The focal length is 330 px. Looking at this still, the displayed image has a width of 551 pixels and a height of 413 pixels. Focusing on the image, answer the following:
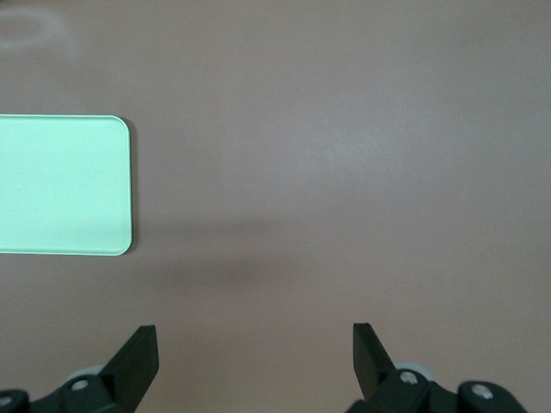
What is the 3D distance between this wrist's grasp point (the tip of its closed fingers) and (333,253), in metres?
0.483

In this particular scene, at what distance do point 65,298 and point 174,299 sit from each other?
0.222 metres

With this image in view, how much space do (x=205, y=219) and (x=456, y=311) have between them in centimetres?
51.1

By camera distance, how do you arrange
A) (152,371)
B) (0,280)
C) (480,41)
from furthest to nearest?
(0,280), (480,41), (152,371)

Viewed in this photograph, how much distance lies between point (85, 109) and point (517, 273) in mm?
872

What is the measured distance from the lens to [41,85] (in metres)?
0.622

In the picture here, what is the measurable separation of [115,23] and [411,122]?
1.882 ft

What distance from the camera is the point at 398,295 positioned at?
2.082 feet

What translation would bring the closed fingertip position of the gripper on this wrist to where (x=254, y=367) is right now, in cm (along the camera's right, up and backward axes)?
(-3.5, -25.8, -49.4)

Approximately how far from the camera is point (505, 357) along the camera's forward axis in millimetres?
637

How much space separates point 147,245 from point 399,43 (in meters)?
0.599

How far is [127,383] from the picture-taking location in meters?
0.119

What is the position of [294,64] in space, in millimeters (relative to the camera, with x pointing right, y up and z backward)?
(30, 260, -604)

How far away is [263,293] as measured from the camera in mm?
644

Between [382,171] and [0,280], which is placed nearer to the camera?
[382,171]

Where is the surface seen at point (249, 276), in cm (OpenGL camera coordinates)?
(-5.5, -13.2, -64.2)

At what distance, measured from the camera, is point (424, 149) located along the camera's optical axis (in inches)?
23.98

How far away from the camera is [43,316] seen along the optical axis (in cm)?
66.3

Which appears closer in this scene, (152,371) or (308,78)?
(152,371)

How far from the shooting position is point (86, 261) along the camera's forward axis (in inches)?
25.59

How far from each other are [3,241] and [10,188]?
106 mm

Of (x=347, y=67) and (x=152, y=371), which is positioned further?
(x=347, y=67)

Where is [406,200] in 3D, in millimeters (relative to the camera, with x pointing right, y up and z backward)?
(240, 13, -618)

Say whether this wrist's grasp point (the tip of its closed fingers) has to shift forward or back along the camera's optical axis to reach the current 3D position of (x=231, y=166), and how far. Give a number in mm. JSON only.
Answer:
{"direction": "forward", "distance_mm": 460}

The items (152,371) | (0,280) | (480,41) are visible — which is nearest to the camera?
(152,371)

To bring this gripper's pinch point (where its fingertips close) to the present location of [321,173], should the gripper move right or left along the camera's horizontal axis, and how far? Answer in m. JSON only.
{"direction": "right", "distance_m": 0.092}

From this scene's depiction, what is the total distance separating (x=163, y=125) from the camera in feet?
2.039
